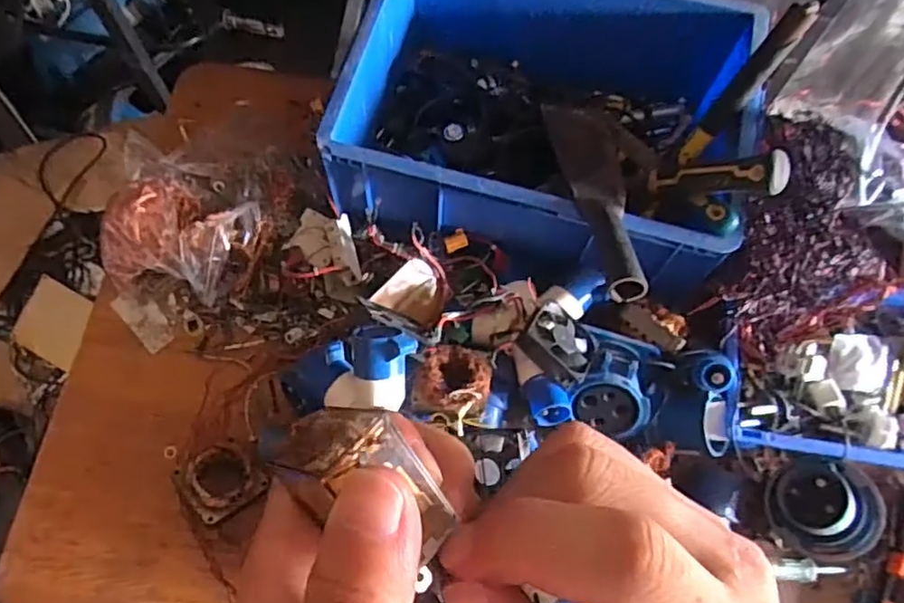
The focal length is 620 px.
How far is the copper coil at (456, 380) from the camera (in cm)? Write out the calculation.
Edge pixels: (412, 379), (492, 379)
Real size ~ 8.6 cm
Apparent size = 492 - 412 = 80 px
Distance = focal length * real size / apparent size = 620 * 8.6 / 80 = 66.7 cm
